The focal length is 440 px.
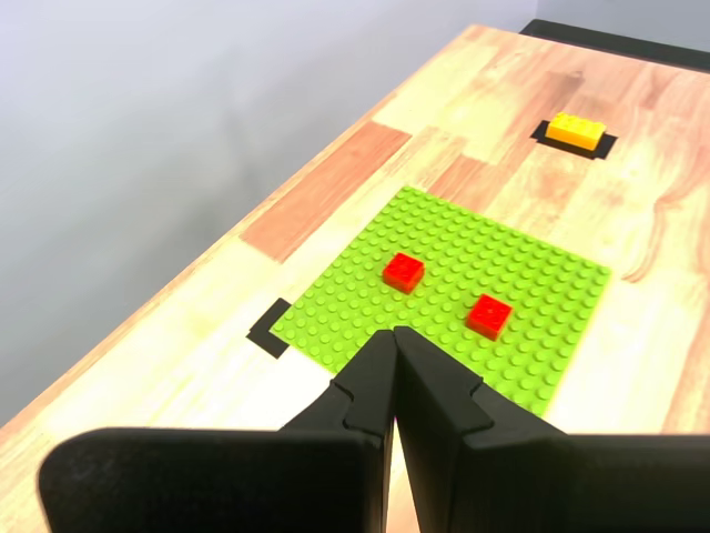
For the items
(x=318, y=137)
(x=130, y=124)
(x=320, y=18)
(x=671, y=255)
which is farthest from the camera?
(x=318, y=137)

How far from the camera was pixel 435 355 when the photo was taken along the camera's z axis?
86mm

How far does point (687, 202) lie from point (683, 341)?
0.194 m

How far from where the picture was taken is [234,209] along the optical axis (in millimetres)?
1279

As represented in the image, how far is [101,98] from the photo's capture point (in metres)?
0.854

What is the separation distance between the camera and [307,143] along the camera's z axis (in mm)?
1408

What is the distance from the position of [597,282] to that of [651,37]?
264.3cm

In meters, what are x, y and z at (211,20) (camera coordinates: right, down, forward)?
(-0.314, -0.547, 0.967)

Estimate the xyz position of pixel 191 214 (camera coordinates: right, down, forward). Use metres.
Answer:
(-0.427, -0.135, 1.159)

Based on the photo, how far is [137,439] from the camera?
3.4 cm

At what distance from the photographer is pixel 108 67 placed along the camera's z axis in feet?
2.749

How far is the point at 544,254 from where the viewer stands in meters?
0.472

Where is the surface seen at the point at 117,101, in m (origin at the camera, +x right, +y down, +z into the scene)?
(-0.477, -0.333, 0.879)

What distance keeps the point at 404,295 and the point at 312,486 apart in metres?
0.423

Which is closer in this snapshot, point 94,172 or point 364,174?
point 364,174

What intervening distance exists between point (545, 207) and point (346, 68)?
3.528 ft

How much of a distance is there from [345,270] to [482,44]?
1.837ft

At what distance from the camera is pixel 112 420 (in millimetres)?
404

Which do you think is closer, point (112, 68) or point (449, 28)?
point (112, 68)

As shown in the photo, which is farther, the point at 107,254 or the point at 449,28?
the point at 449,28

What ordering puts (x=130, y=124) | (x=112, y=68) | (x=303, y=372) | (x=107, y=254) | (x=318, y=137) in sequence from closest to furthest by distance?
(x=303, y=372) < (x=112, y=68) < (x=130, y=124) < (x=107, y=254) < (x=318, y=137)

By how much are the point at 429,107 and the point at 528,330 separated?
0.403m

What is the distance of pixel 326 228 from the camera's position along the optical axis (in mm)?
528
